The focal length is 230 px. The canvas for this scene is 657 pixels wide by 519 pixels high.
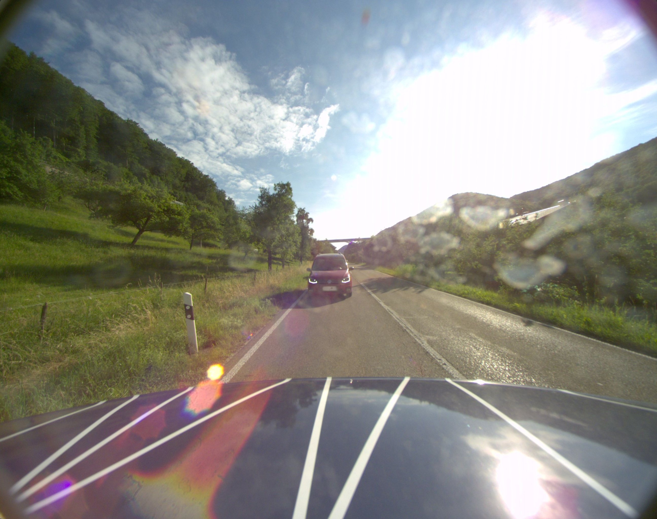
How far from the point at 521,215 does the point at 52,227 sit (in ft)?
182

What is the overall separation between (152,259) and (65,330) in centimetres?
1401

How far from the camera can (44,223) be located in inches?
853

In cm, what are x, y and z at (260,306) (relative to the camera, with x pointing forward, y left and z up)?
(758, 226, -145)

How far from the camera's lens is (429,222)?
18.1 m

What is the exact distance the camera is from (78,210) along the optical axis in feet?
158

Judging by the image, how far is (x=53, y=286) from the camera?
10.1 meters

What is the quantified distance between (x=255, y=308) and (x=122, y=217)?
1001 inches

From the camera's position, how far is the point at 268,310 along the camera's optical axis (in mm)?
7435

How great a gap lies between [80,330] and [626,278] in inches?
593

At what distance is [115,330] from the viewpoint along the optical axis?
557 cm

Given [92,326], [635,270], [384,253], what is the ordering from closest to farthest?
[92,326]
[635,270]
[384,253]

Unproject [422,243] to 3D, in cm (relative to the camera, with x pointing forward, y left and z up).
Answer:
(1805, -730, 142)

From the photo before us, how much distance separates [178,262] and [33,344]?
15121 mm

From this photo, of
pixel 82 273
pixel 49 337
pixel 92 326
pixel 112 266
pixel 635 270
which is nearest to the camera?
pixel 49 337

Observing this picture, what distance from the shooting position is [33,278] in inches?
402

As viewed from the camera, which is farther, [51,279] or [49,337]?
[51,279]

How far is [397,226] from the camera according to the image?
3916 centimetres

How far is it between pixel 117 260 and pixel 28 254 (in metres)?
3.63

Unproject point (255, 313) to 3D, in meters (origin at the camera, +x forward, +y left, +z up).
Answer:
(6.86, 2.20, -1.53)

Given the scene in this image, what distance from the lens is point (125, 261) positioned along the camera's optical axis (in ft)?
50.3

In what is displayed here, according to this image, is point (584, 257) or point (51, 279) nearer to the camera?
point (584, 257)

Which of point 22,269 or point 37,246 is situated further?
point 37,246
